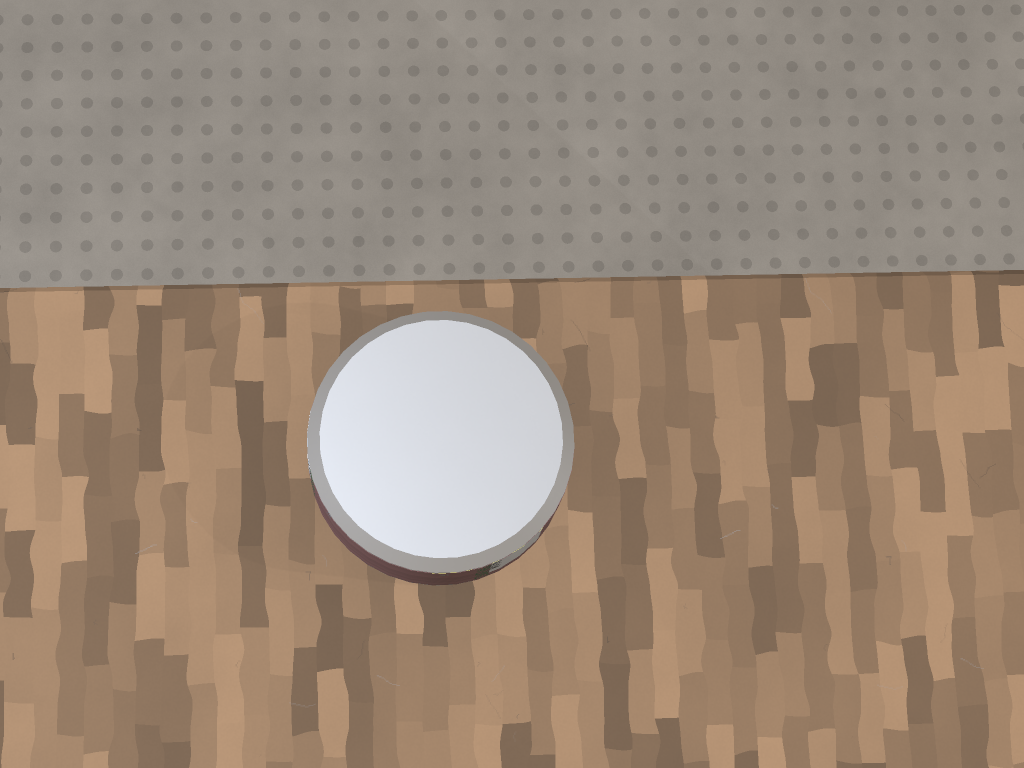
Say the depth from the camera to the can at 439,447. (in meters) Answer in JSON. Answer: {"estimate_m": 0.763}
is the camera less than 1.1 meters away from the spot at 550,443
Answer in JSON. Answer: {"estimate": true}
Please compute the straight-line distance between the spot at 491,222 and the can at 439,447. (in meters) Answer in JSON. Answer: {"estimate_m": 0.924}
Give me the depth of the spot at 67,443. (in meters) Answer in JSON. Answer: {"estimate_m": 0.791}
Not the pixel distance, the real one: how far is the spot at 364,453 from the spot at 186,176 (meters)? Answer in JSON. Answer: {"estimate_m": 0.942}
